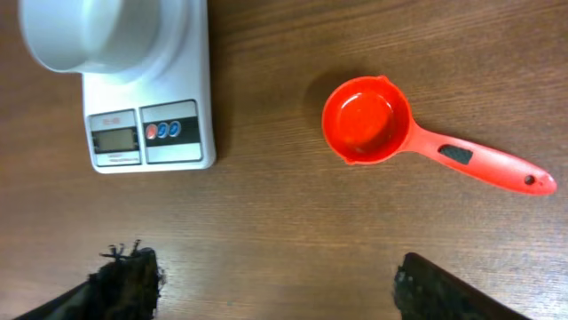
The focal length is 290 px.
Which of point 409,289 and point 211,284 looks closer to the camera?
point 409,289

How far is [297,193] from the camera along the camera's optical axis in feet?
0.801

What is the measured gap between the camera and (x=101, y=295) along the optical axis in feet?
0.211

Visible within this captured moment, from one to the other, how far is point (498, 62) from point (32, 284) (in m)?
0.560

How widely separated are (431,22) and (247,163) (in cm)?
18.2

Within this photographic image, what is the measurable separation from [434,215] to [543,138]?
3.27 inches

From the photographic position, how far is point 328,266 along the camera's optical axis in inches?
9.25

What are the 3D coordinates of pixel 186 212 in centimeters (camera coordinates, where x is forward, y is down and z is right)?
(28.6, 5.2, -9.4)

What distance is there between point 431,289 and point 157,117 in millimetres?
264

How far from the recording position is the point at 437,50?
0.206 meters

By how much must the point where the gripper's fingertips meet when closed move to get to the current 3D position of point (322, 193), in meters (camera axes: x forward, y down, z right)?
(0.142, -0.007, 0.034)

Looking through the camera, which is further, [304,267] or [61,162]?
[61,162]

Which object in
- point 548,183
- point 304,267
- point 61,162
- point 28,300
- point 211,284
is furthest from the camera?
point 28,300

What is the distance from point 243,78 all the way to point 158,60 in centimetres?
7.6

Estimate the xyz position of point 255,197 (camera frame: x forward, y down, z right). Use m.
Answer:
(0.259, 0.034, -0.024)

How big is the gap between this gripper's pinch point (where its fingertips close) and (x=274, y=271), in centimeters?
17.0

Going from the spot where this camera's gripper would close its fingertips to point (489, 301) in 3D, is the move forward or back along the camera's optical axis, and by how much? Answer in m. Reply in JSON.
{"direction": "back", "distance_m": 0.032}

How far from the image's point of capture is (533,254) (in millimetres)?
186

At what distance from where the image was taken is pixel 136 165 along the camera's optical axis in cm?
29.0

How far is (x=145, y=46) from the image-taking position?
24.1 centimetres

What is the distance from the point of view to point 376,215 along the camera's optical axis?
221 mm

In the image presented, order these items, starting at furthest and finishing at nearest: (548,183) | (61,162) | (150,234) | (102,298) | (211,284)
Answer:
(61,162)
(150,234)
(211,284)
(548,183)
(102,298)

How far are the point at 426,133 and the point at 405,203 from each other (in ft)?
0.182

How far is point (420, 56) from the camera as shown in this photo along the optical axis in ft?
0.688

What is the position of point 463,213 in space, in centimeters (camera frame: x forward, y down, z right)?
(20.0, 3.8, 12.8)

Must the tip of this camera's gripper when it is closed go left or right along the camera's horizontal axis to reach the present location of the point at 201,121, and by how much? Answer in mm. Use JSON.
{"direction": "left", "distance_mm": 70}

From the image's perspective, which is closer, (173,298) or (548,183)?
(548,183)
